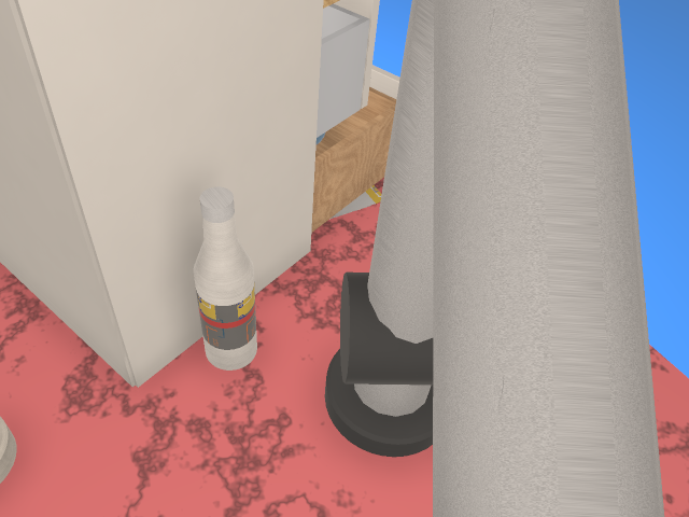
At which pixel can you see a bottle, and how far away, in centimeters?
(225, 285), 59.1 centimeters

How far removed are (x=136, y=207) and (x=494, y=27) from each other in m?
0.37

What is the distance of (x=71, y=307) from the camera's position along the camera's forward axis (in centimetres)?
65.6

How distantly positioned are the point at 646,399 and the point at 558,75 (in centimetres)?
12.2

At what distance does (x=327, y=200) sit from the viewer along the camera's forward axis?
2.731ft

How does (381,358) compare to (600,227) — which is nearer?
(600,227)

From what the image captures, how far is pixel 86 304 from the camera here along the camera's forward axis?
60.8cm

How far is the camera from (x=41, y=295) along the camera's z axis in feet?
2.37

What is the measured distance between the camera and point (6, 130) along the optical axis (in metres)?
0.48

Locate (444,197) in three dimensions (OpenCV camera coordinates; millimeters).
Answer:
(40, -25, 256)

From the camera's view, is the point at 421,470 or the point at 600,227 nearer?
the point at 600,227

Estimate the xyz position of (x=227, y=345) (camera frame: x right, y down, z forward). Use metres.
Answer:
(-0.125, 0.093, 0.657)

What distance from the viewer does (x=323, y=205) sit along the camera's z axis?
82.9 centimetres

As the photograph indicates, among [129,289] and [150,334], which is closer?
[129,289]

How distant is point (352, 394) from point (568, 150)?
45.6 cm

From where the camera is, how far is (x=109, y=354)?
659 millimetres

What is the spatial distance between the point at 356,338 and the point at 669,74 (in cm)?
256.2

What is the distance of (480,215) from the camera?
23.6cm
